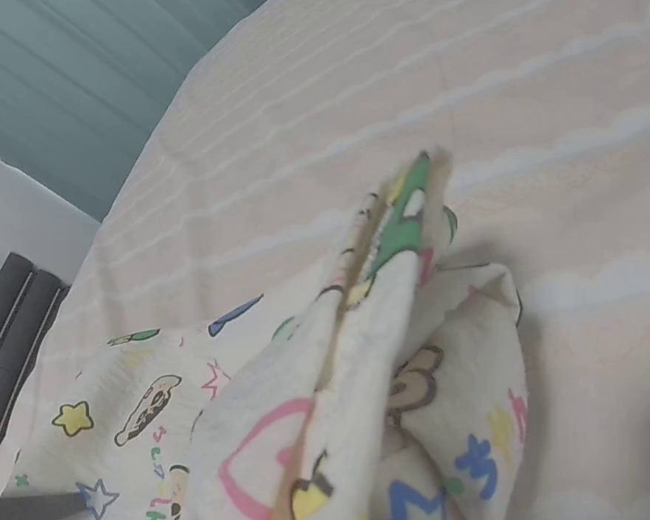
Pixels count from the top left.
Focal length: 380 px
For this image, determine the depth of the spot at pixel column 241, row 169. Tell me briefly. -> Looks like 378 millimetres.
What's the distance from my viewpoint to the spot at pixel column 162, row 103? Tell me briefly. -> I'd say 1584 millimetres.
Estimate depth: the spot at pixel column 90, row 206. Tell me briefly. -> Close to 2019 millimetres.
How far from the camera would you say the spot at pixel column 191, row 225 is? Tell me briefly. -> Around 371 millimetres.
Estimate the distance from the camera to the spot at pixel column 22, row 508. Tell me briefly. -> Close to 123 millimetres.
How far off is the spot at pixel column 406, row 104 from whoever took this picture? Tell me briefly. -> That's 264 millimetres.
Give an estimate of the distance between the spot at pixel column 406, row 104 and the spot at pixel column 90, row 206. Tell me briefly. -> Looks like 2286 millimetres.
